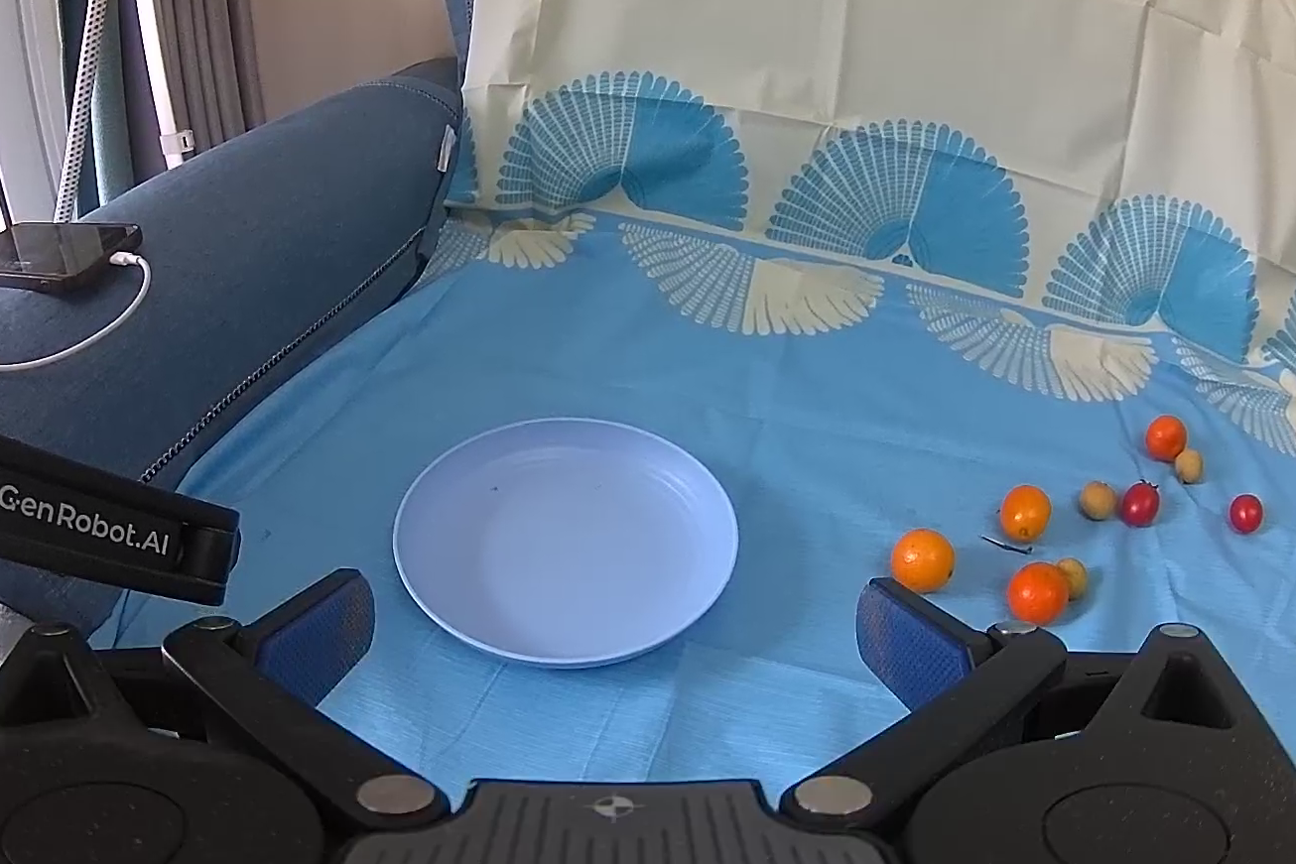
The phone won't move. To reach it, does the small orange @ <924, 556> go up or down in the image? up
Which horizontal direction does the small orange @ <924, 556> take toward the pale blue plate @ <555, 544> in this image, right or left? left
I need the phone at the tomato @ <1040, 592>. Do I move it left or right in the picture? right
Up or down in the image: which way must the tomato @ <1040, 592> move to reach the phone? up
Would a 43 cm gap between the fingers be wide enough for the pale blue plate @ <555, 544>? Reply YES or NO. YES
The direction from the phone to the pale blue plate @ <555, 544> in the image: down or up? down
